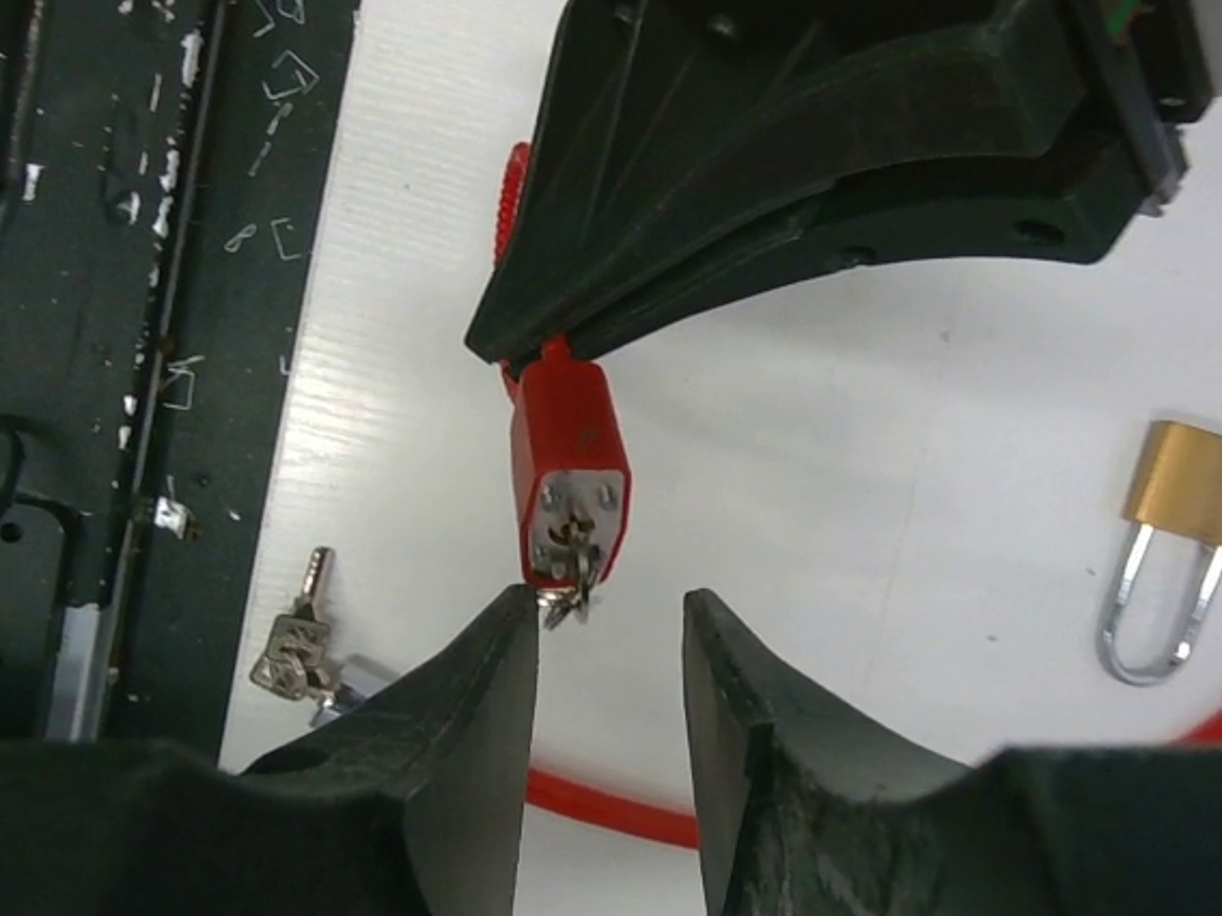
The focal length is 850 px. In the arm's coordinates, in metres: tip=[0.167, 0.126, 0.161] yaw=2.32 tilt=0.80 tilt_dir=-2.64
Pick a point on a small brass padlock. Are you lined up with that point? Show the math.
Small brass padlock: at (1201, 483)
Going straight down, the gripper lands at: (598, 600)
Offset right in the picture: about 0.293 m
Offset up in the picture: about 0.006 m
Picture right, in the arm's axes = (cos(yaw), sin(yaw)) = (cos(2.32), sin(2.32)) = (-0.681, 0.732)
Picture up, in the arm's axes = (-sin(yaw), cos(yaw)) = (-0.732, -0.681)
Move = offset right * picture right + offset up * picture up = 0.293 * (-0.681, 0.732) + 0.006 * (-0.732, -0.681) = (-0.204, 0.210) m
Goal = tip + move = (0.167, 0.126) + (-0.204, 0.210) = (-0.037, 0.336) m
Length of the move = sqrt((-0.204)^2 + 0.210^2) = 0.293 m
Lined up (within 0.02 m)? 0.293 >= 0.02, so no
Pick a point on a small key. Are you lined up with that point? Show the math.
Small key: at (292, 669)
Going straight down, the gripper lands at: (598, 600)
Offset right in the picture: about -0.071 m
Offset up in the picture: about -0.047 m
Picture right, in the arm's axes = (cos(yaw), sin(yaw)) = (cos(2.32), sin(2.32)) = (-0.681, 0.732)
Picture up, in the arm's axes = (-sin(yaw), cos(yaw)) = (-0.732, -0.681)
Move = offset right * picture right + offset up * picture up = -0.071 * (-0.681, 0.732) + (-0.047) * (-0.732, -0.681) = (0.083, -0.020) m
Goal = tip + move = (0.167, 0.126) + (0.083, -0.020) = (0.250, 0.106) m
Length of the move = sqrt(0.083^2 + (-0.020)^2) = 0.085 m
Lined up (within 0.02 m)? 0.085 >= 0.02, so no
